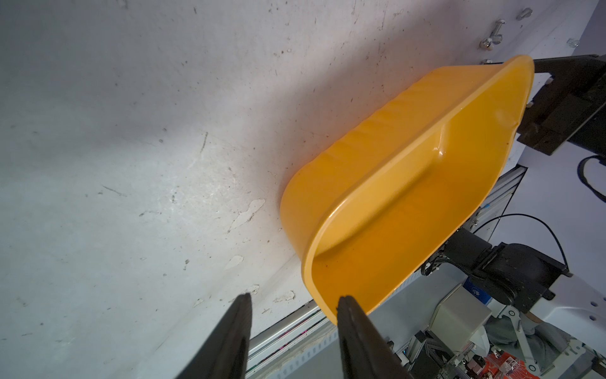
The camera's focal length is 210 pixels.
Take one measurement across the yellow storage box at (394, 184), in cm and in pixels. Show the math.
Physical size ≈ 21.9 cm
Edge pixels: (302, 272), (529, 57)
Size in the image = √((529 − 302)² + (272 − 57)²) = 313 px
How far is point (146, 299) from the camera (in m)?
0.161
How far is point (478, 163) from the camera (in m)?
0.246
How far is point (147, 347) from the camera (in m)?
0.181
